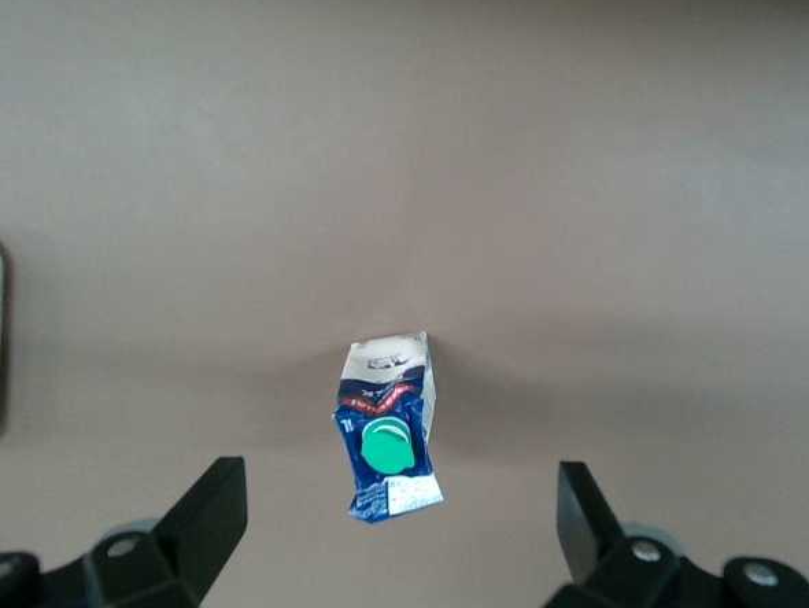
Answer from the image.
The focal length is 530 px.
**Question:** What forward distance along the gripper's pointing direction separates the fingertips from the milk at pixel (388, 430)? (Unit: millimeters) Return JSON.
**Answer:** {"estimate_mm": 168}

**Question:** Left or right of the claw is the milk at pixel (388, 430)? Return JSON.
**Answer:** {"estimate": "left"}

